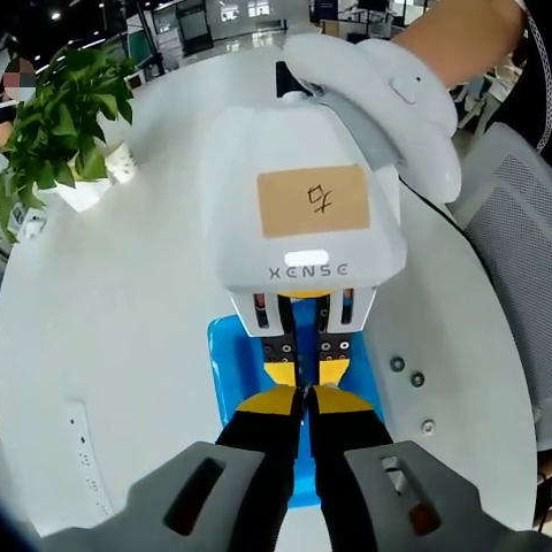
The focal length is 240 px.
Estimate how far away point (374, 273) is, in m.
0.060
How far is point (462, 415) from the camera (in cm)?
18.5
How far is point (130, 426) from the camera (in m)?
0.187
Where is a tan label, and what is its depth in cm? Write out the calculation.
Pixel: (316, 200)
Edges: (260, 205), (367, 195)
Apparent span = sqrt((367 - 260)**2 + (205 - 195)**2) = 107 px
Real span ~ 2.5 cm
Distance = focal length * real span / apparent span = 240 * 2.5 / 107 = 5.6 cm
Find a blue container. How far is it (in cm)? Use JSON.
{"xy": [240, 378], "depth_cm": 21.0}
